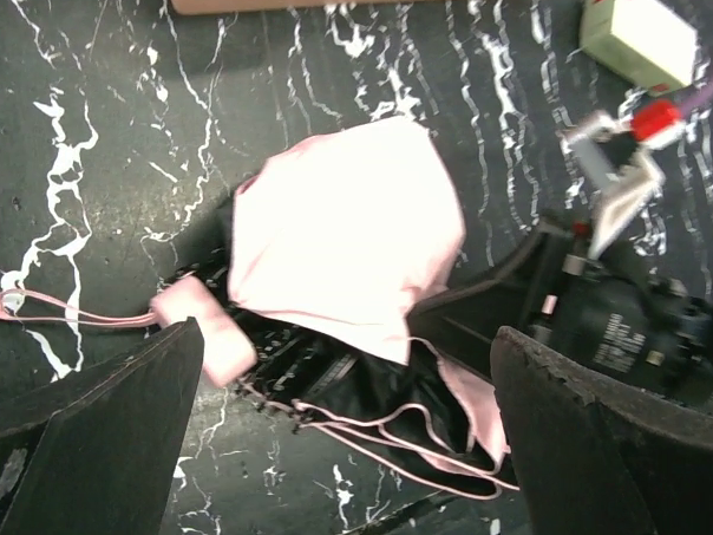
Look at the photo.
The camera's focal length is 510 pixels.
**Question:** I need to know which is nearer the camera, the spot at (57, 438) or the spot at (64, 165). Answer in a sentence.
**Answer:** Looking at the spot at (57, 438) and the spot at (64, 165), what sits nearer the lens is the spot at (57, 438).

**Question:** From where this photo was taken, how far away is the spot at (33, 227)? Answer in a sentence.
**Answer:** The z-distance from the camera to the spot at (33, 227) is 25.4 centimeters.

**Question:** Depth to the spot at (391, 180), please. Answer in a sentence.
**Answer:** The camera depth at the spot at (391, 180) is 26.1 centimeters.

**Question:** The spot at (570, 365) to the spot at (391, 180), how far? Answer in a sentence.
**Answer:** The spot at (391, 180) lies at a distance from the spot at (570, 365) of about 16.8 centimeters.

**Question:** what depth is the spot at (570, 365) at
Answer in a sentence.
**Answer:** From the lens, the spot at (570, 365) is about 10.8 centimeters away.

**Question:** Report the point-to-point distance between the spot at (64, 165) and the spot at (57, 438). Answer in a sentence.
**Answer:** Going straight from the spot at (64, 165) to the spot at (57, 438) covers 22.8 centimeters.

**Question:** Find the depth of the spot at (507, 343). Answer in a sentence.
**Answer:** The range from the camera to the spot at (507, 343) is 13.4 centimeters.

**Question:** depth from camera for the spot at (378, 27)
Answer in a sentence.
**Answer:** Measured from the camera, the spot at (378, 27) is 35.7 centimeters away.

